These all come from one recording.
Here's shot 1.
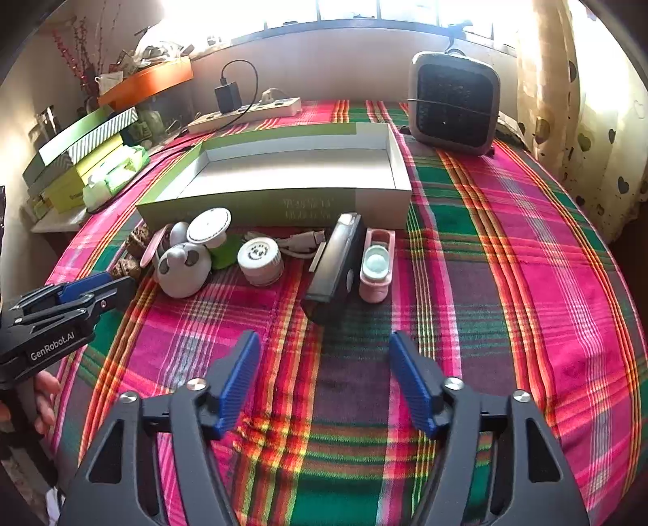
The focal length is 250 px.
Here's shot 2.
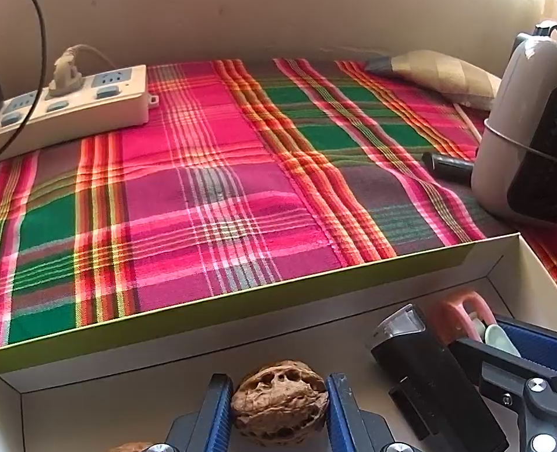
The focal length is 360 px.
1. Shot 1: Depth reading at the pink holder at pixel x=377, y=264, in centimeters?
13.2cm
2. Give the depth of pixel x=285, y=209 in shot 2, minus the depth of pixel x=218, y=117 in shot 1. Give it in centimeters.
-22.8cm
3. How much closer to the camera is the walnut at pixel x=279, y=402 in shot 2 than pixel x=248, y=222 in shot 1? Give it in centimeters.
9.3cm
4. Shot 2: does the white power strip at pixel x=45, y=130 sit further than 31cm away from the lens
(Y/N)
N
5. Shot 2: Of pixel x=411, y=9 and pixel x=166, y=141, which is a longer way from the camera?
pixel x=411, y=9
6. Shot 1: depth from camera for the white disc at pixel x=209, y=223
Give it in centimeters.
15.5cm
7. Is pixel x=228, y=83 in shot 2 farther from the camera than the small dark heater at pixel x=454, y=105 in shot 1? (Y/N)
Y
